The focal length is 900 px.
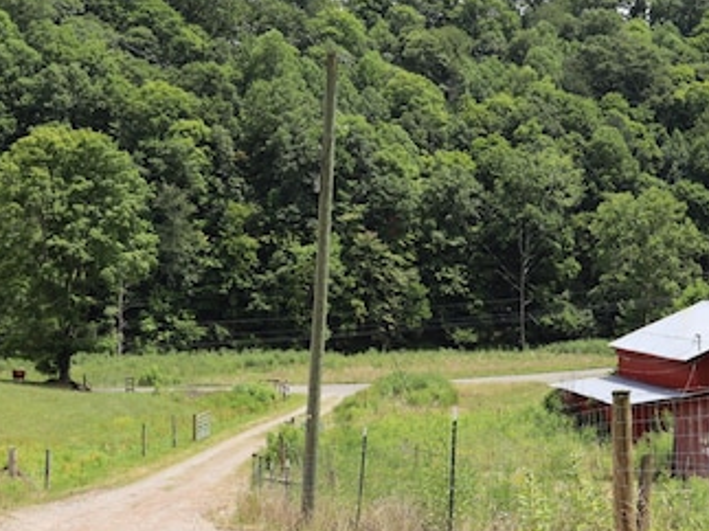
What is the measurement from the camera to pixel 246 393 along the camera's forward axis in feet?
158

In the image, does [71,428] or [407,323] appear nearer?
[71,428]

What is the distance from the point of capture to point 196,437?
121 feet

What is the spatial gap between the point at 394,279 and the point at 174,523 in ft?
205

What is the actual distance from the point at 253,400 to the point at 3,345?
588 inches

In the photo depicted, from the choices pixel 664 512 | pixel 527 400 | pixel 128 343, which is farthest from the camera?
pixel 128 343

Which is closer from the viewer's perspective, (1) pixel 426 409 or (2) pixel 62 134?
(1) pixel 426 409

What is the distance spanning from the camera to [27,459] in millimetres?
27695

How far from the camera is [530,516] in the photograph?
8.32 m

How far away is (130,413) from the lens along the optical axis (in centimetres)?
4024

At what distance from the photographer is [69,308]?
49.3 metres

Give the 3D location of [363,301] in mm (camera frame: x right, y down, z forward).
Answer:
(726, 3110, 78004)

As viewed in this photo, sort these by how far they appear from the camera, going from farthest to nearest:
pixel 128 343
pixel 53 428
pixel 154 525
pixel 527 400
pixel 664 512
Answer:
pixel 128 343
pixel 527 400
pixel 53 428
pixel 154 525
pixel 664 512

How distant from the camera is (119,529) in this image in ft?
52.3

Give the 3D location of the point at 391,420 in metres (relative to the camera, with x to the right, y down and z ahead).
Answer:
(1.27, 5.30, 31.21)

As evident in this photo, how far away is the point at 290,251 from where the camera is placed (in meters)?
78.8

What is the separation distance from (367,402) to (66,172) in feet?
78.2

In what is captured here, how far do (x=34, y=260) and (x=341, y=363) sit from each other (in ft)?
77.4

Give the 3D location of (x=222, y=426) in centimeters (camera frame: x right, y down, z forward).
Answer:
(-607, 741, 4164)

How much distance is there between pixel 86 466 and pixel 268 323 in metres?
48.9

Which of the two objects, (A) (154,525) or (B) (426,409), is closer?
(A) (154,525)

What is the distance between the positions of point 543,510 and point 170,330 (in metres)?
68.2

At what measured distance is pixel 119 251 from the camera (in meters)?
51.3
